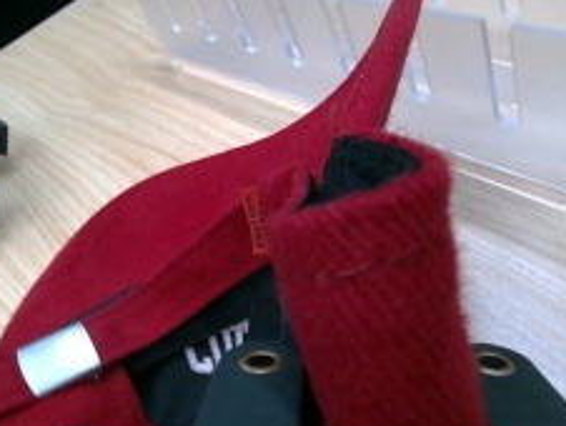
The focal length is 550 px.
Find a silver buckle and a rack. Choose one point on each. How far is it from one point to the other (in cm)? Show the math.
Silver buckle: at (58, 359), depth ≈ 19.7 cm
Rack: at (469, 58), depth ≈ 18.9 cm
Gap in the image plane ≈ 18.1 cm
Depth gap = 19.7 - 18.9 = 0.8 cm
Total distance = √(gap in the image plane² + depth gap²) = √(18.1² + 0.8²) = 18.1 cm
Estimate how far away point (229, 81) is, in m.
0.334
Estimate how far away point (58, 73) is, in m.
0.418
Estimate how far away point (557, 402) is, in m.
0.072
